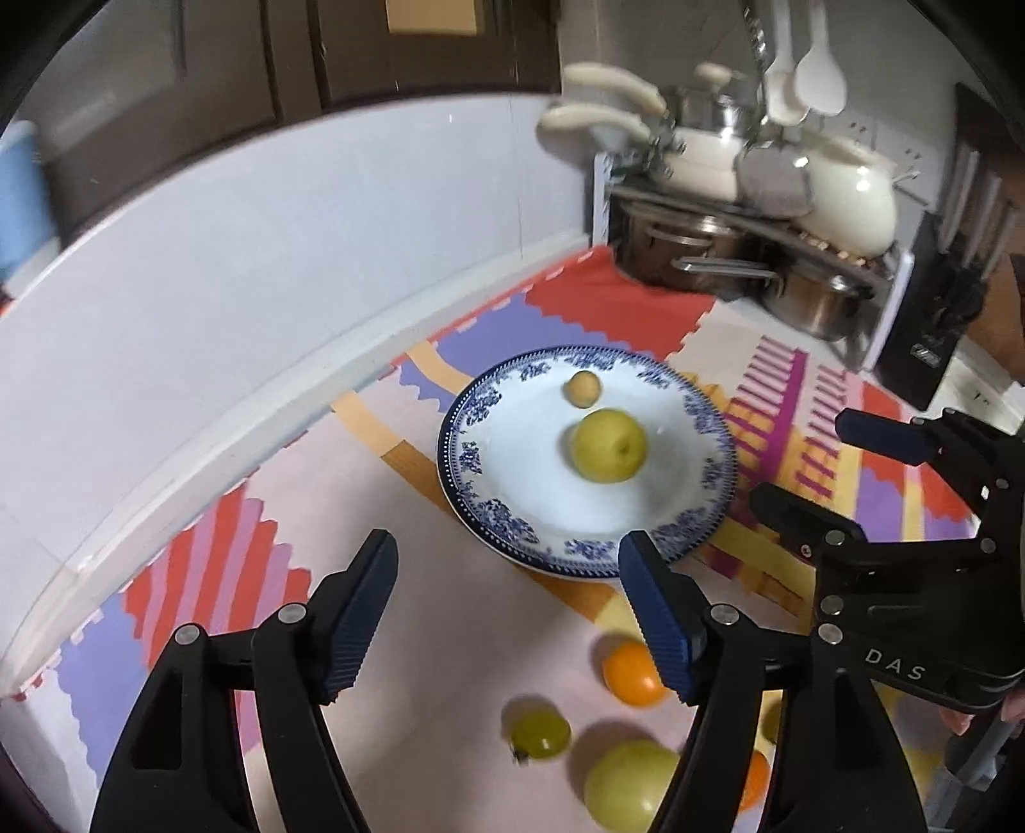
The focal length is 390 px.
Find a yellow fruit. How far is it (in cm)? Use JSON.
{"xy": [610, 441], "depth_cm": 23.3}
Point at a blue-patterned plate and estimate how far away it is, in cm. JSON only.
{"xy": [510, 481], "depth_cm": 26.7}
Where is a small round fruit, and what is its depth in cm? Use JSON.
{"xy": [628, 669], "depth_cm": 15.6}
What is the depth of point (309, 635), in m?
0.068
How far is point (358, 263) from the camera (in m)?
0.294
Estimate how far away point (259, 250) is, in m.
0.223
